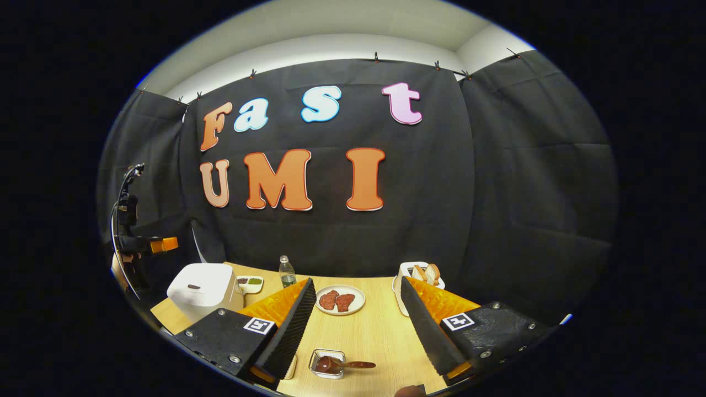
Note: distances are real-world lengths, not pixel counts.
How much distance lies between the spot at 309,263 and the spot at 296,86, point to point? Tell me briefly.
Roughly 41.1 inches in a straight line.

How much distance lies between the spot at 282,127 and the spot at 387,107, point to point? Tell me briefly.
Roughly 20.0 inches in a straight line.

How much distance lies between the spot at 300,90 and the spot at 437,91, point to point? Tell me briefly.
Roughly 28.0 inches in a straight line.

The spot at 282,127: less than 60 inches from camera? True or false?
True

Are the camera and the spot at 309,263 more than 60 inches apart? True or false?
False

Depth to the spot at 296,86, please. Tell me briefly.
The depth is 27.0 inches.

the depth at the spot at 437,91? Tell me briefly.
Approximately 26.7 inches.

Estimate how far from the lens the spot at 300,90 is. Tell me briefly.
Somewhere near 27.2 inches.

